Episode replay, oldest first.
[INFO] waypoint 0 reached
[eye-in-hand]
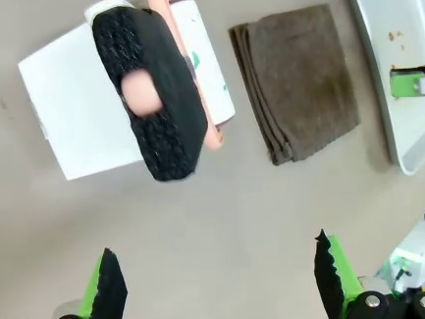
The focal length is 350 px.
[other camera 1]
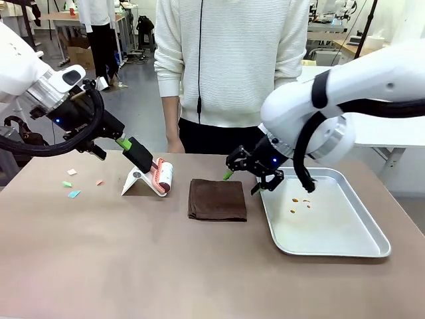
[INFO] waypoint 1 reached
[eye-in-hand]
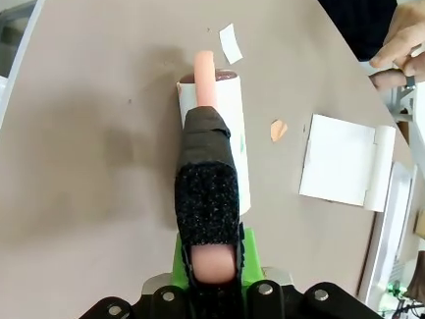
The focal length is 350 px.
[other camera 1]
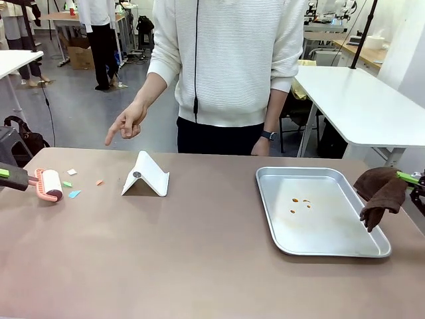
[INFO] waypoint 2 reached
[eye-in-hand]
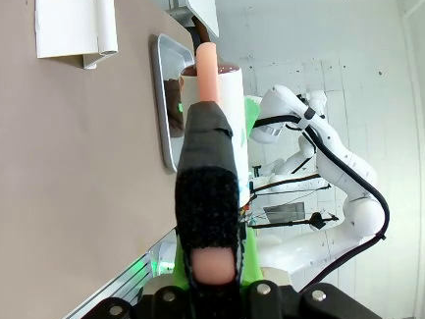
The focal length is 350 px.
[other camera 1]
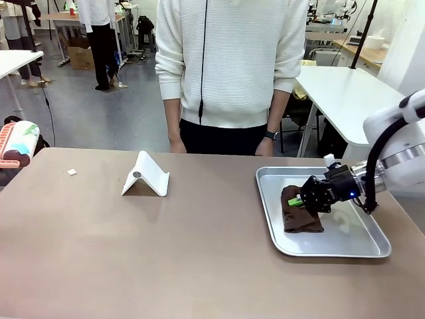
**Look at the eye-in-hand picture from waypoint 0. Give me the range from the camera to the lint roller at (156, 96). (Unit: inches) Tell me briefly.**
5.9 inches from the camera.

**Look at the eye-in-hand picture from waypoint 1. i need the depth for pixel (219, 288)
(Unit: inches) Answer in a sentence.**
That's 4.2 inches.

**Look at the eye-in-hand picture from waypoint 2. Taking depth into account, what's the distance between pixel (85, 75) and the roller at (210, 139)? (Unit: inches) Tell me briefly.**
Somewhere around 19.8 inches.

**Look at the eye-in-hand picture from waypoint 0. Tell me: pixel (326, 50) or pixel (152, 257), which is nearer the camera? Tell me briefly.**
Pixel (152, 257), I think.

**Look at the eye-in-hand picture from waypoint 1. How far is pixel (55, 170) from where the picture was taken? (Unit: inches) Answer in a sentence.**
The depth is 7.5 inches.

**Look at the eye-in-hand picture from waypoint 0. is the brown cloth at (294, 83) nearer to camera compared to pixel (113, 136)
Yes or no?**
No

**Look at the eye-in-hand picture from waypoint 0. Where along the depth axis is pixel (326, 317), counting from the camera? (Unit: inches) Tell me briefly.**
Somewhere near 18.6 inches.

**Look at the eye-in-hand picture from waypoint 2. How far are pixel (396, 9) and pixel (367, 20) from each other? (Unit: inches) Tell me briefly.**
16.7 inches

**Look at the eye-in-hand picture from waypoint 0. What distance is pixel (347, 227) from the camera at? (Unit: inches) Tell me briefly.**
18.9 inches.

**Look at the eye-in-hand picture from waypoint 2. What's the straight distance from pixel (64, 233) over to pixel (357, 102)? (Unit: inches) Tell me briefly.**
Close to 158.5 inches.

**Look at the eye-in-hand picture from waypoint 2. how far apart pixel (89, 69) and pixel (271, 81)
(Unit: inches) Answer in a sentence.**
It's about 148.4 inches.

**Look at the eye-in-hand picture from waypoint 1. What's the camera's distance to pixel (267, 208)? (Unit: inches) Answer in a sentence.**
It's 14.6 inches away.

